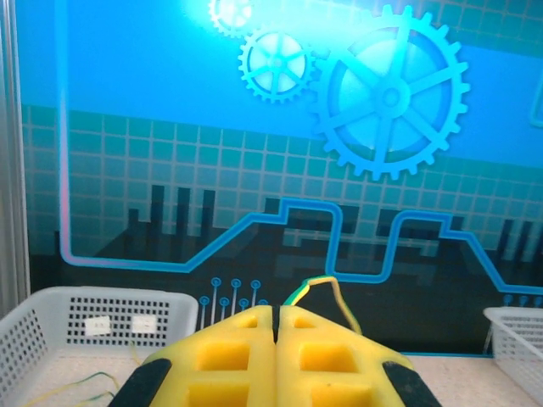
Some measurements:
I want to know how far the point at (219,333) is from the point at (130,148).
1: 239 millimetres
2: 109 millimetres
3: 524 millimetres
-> 3
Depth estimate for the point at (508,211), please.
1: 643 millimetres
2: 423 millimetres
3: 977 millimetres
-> 1
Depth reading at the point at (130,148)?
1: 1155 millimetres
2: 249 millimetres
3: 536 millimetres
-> 3
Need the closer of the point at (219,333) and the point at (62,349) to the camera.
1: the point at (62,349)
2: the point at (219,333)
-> 2
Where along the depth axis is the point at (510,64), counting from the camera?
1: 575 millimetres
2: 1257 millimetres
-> 1
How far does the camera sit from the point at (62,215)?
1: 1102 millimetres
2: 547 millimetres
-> 2
